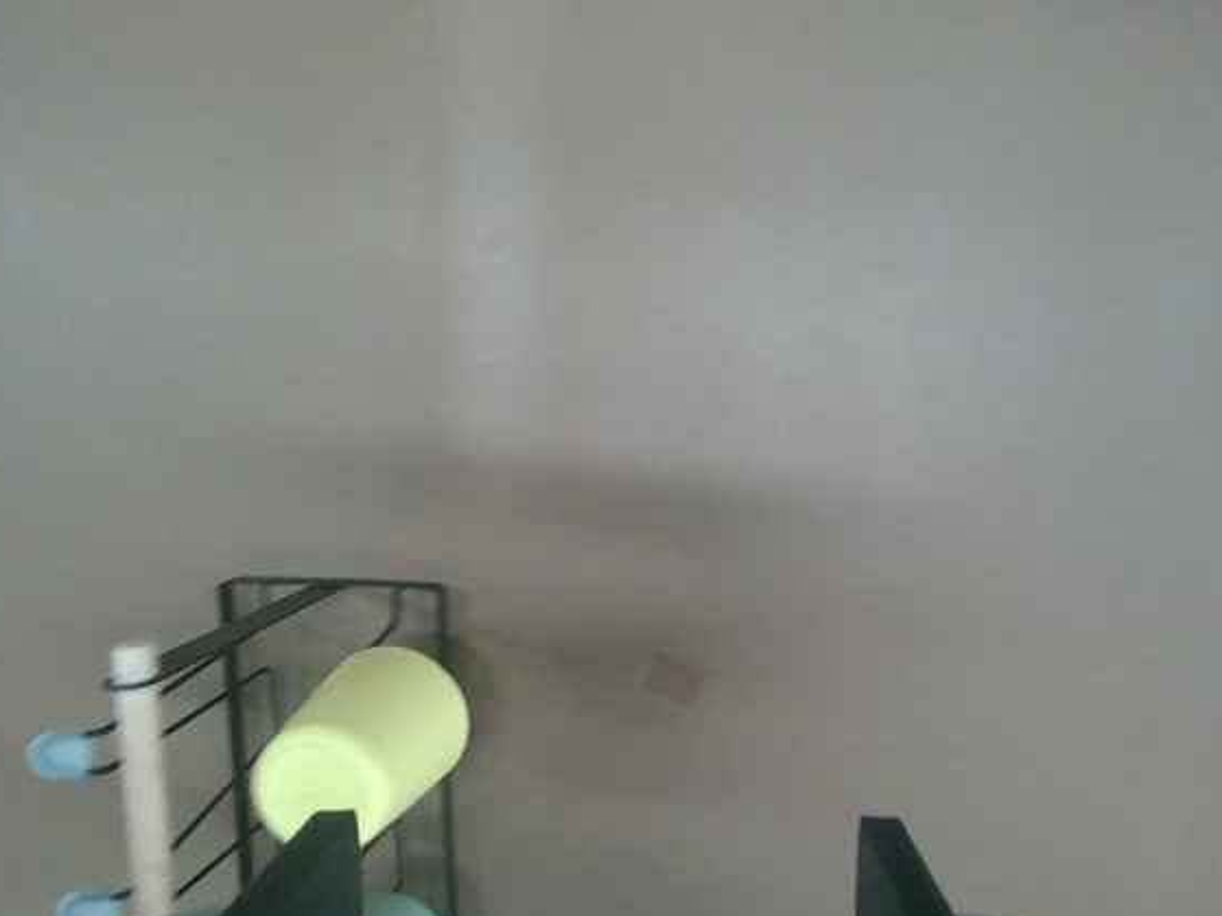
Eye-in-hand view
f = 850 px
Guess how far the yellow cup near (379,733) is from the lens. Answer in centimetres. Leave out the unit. 36.3
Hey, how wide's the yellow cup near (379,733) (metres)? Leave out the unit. 0.064
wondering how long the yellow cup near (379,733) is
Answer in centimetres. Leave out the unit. 10.6
